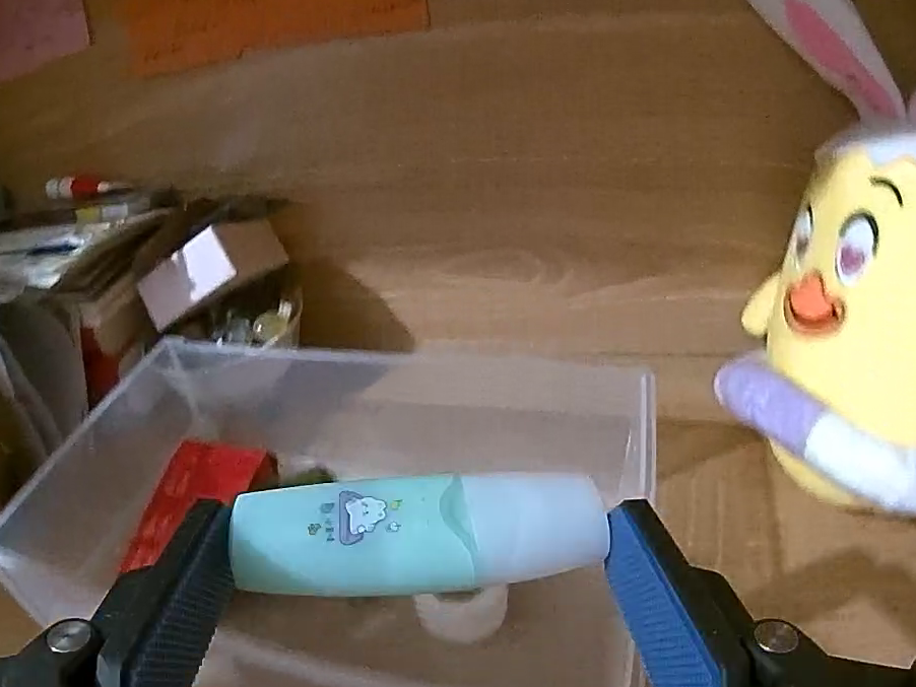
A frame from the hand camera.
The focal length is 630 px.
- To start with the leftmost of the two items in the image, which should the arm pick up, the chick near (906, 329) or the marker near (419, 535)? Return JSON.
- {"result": "the marker"}
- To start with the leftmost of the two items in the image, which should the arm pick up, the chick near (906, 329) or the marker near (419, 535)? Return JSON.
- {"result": "the marker"}
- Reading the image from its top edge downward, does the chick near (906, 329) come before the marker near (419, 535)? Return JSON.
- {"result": "yes"}
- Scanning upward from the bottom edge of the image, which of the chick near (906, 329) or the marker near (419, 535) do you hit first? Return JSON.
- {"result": "the marker"}
